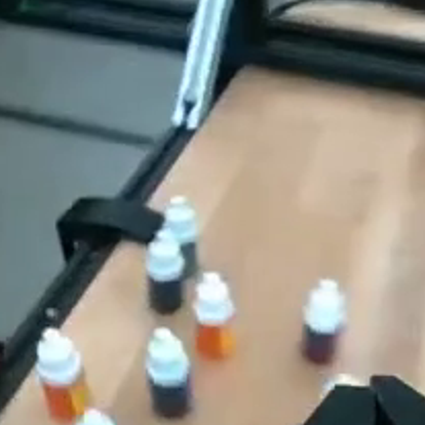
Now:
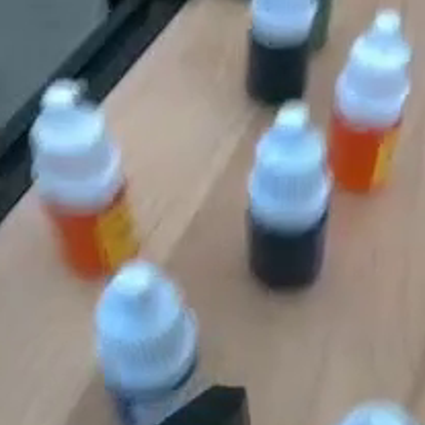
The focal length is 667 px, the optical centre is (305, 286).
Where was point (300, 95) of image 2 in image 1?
[180, 305]
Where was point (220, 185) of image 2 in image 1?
[135, 362]
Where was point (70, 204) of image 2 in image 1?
[55, 384]
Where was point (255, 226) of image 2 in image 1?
[152, 387]
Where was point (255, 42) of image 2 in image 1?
[150, 278]
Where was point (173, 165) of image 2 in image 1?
[108, 353]
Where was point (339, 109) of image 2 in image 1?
[198, 316]
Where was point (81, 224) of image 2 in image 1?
[60, 393]
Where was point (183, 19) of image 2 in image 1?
[111, 262]
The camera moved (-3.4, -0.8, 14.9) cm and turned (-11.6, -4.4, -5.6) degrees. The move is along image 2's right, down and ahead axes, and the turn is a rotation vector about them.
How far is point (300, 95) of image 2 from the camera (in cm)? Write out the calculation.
In image 1: (180, 305)
Lens distortion: small
Corrected for the turn = (180, 305) rotated by (11.6, 4.4, 5.6) degrees = (236, 160)
Parallax in y = 160 - 95 = 65 px
Pixels from centre = 160 - 286 = -126 px
Depth = (focal length * move down - pixels from centre * move ahead) / parallax = (667 * (-0.8) - (-126) * 14.9) / 65 = (-533.6 - (-1877.4)) / 65 = 1343.8 / 65 = 20.7 cm
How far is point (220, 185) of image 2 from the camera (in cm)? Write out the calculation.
In image 1: (135, 362)
Lens distortion: small
Corrected for the turn = (135, 362) rotated by (11.6, 4.4, 5.6) degrees = (189, 212)
Parallax in x = 189 - 220 = -31 px
Pixels from centre = 189 - 305 = -116 px
Depth = (focal length * move right - pixels from centre * move ahead) / parallax = (667 * (-3.4) - (-116) * 14.9) / (-31) = (-2267.8 - (-1728.4)) / (-31) = -539.4 / (-31) = 17.4 cm
